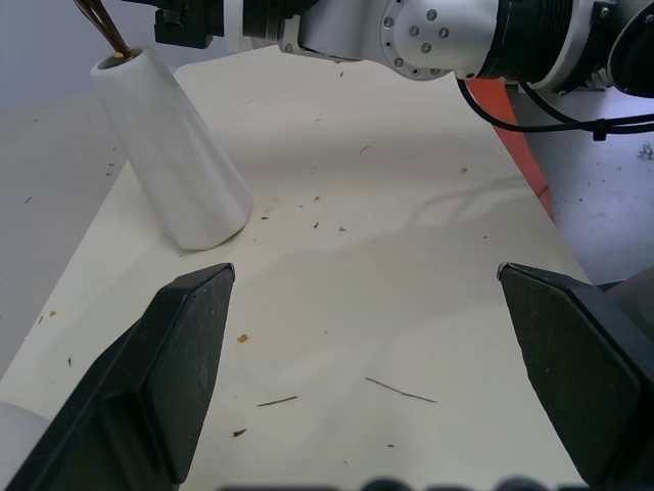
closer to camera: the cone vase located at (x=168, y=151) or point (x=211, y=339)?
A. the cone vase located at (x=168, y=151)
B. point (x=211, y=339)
B
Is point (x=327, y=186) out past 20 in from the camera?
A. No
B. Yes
A
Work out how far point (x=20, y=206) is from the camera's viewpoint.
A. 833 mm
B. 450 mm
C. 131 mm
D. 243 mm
B
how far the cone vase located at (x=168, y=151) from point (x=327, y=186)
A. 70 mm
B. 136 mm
B
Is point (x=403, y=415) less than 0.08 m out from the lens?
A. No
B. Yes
A
